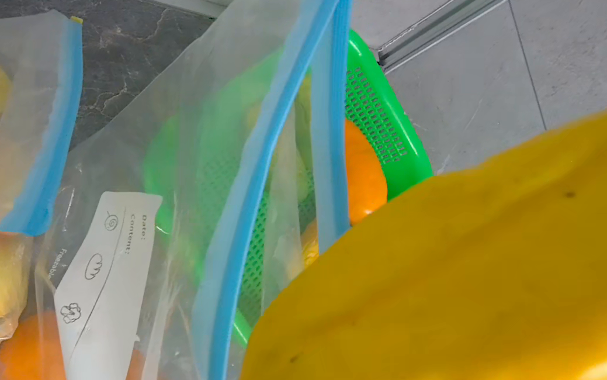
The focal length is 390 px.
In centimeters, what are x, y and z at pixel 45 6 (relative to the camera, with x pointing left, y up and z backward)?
(25.7, 17.2, -35.9)

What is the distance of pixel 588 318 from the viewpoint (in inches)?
2.97

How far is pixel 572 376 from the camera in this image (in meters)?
0.078

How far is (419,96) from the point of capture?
79.1 cm

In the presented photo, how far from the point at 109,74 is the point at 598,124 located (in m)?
0.410

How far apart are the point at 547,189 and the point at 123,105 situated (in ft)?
1.288

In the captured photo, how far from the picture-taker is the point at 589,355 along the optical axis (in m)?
0.077

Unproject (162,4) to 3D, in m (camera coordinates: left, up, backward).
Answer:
(0.171, 0.209, -0.463)

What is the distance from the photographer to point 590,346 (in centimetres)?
7.6

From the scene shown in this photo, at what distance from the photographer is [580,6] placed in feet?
2.088

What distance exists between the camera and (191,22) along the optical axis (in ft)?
1.579

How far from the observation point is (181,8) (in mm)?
485

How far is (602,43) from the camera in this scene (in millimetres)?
620

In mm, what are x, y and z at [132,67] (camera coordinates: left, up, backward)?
(188, 126, -409)

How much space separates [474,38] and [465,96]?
0.085 meters
